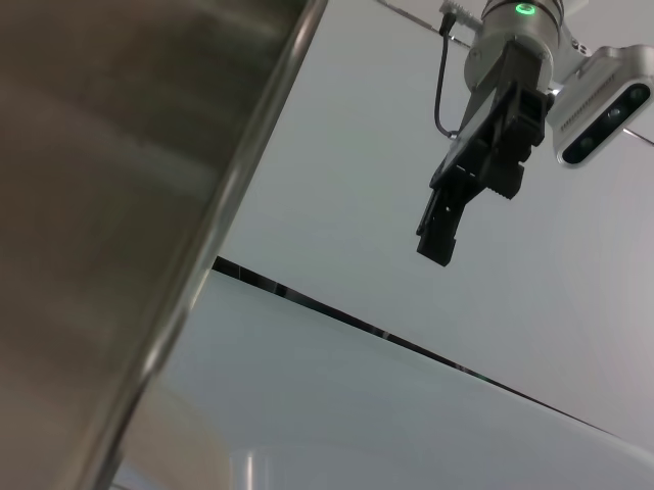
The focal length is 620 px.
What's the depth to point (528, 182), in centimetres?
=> Maybe 83.4 centimetres.
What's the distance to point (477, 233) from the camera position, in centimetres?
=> Roughly 87.3 centimetres from the viewpoint.
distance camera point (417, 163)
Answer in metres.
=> It's roughly 0.831 metres from the lens.
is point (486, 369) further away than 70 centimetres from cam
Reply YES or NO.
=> YES
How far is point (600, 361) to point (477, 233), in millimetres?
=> That's roughly 301 millimetres.
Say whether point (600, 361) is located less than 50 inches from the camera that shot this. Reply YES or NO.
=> YES
